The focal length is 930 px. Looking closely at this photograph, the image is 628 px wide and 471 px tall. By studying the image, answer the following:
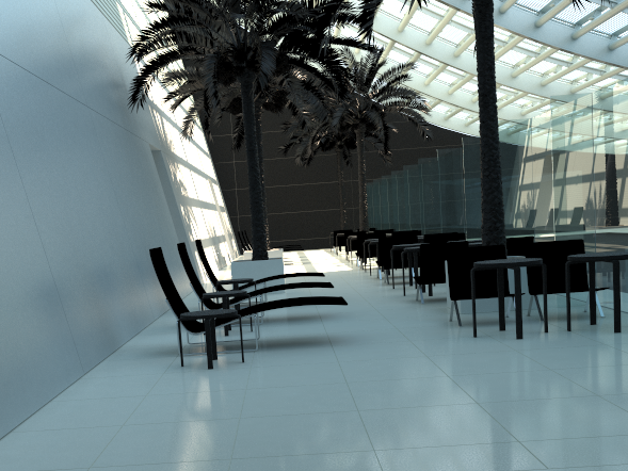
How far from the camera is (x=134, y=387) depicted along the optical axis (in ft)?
25.9

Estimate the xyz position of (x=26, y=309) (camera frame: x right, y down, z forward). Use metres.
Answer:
(-2.40, 0.61, 7.58)

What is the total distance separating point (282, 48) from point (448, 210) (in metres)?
5.29

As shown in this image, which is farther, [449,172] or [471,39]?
[471,39]

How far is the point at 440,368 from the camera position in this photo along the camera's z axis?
7.96 m

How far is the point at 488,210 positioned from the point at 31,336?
691cm

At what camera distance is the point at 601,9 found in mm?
22684

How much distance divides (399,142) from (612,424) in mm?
37839

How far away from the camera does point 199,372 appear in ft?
28.0

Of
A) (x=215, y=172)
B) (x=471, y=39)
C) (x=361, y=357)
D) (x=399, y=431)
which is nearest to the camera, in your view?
(x=399, y=431)

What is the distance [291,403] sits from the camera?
267 inches

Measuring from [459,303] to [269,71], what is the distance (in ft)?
20.6

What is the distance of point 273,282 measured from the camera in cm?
1766

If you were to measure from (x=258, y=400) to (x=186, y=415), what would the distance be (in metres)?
0.65

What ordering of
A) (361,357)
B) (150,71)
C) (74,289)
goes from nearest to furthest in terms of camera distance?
1. (361,357)
2. (74,289)
3. (150,71)

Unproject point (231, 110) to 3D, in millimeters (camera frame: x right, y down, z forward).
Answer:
(-2084, -3111, 23801)

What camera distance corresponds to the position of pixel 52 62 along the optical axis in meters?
12.1

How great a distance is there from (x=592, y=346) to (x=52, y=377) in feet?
15.9

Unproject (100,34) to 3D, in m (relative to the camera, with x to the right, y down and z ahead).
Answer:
(-3.98, -3.70, 17.59)

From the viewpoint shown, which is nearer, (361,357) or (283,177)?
(361,357)

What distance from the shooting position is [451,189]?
20.6 metres

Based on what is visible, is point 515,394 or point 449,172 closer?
point 515,394

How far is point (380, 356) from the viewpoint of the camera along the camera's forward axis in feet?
29.0
